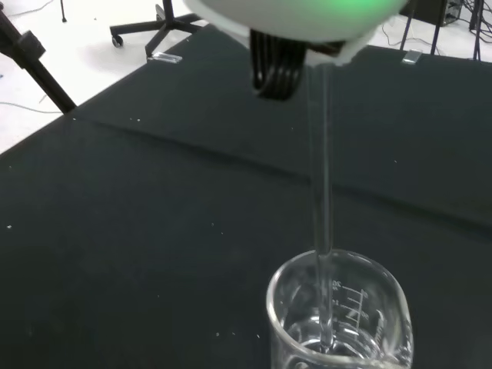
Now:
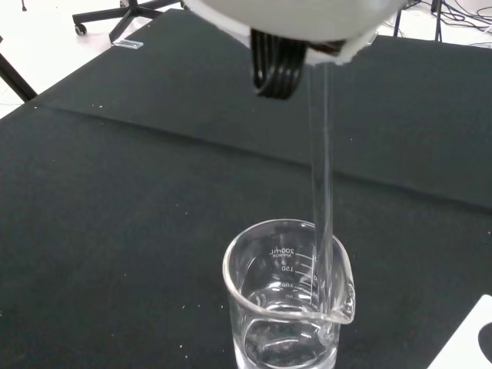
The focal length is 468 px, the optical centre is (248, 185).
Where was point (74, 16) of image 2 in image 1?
[111, 28]
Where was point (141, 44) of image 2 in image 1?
[180, 58]
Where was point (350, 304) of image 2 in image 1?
[407, 348]
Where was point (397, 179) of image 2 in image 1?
[445, 206]
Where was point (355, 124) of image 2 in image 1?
[399, 145]
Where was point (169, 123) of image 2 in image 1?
[206, 139]
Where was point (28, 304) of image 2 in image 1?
[60, 322]
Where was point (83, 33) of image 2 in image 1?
[119, 45]
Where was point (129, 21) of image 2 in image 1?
[165, 34]
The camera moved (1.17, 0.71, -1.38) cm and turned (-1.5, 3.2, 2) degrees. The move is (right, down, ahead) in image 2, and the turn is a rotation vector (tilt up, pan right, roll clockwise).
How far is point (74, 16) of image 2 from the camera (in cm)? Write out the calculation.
In image 1: (111, 28)
Lens distortion: small
Corrected for the turn = (111, 28) rotated by (1.5, -3.2, -2) degrees = (75, 17)
Disparity in x = 75 - 74 = 1 px, too small to triangulate
Depth by eye: about 248.7 cm
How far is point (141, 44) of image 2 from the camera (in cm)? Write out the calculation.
In image 1: (180, 58)
Lens distortion: small
Corrected for the turn = (180, 58) rotated by (1.5, -3.2, -2) degrees = (148, 46)
Disparity in x = 148 - 141 = 7 px, too small to triangulate
Depth by eye: about 70.1 cm
